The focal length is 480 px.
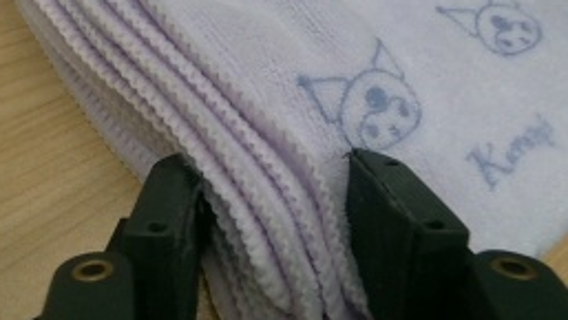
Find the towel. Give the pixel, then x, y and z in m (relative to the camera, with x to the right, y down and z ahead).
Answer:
(421,9), at (0.033, -0.037, 0.123)

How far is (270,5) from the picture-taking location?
0.104 metres

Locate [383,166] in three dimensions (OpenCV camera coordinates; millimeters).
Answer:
(17, 1, 87)

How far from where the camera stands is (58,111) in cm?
11.4

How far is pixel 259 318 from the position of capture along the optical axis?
0.085 m

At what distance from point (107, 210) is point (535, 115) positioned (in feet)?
0.326

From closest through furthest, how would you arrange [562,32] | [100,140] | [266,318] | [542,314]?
[542,314], [266,318], [100,140], [562,32]

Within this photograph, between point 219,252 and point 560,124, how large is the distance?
83 millimetres

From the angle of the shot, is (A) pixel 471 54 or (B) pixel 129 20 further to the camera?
(A) pixel 471 54

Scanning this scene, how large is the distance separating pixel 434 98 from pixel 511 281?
0.049 metres

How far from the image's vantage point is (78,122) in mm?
114

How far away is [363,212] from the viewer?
0.283ft

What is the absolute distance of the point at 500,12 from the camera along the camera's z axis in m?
0.132

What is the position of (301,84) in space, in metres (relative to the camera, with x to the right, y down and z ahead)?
(0.003, -0.015, 0.095)

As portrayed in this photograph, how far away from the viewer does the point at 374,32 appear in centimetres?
11.0

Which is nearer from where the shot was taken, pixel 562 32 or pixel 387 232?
pixel 387 232

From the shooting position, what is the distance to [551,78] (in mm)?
124
